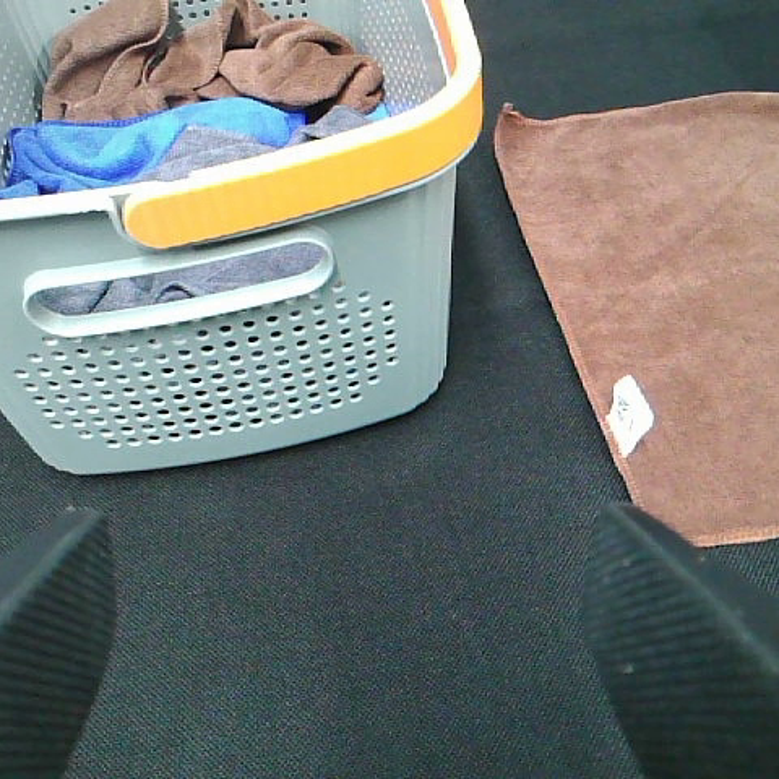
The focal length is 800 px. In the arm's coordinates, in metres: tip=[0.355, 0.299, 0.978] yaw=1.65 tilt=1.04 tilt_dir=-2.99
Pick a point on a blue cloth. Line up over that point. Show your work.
Blue cloth: pixel (117, 146)
Spot straight below the gripper: below the picture
Gap right in the picture ~ -0.156 m
Gap up in the picture ~ 0.350 m
Picture right, in the arm's axes = (cos(yaw), sin(yaw)) = (cos(1.65), sin(1.65)) = (-0.079, 0.997)
Picture up, in the arm's axes = (-sin(yaw), cos(yaw)) = (-0.997, -0.079)
Move = gap right * picture right + gap up * picture up = -0.156 * (-0.079, 0.997) + 0.350 * (-0.997, -0.079) = (-0.337, -0.183) m
New position = tip + move = (0.355, 0.299) + (-0.337, -0.183) = (0.018, 0.116) m
Length of the move = sqrt((-0.337)**2 + (-0.183)**2) = 0.383 m
Lined up to begin with (within 0.02 m)? 0.383 >= 0.02, so no
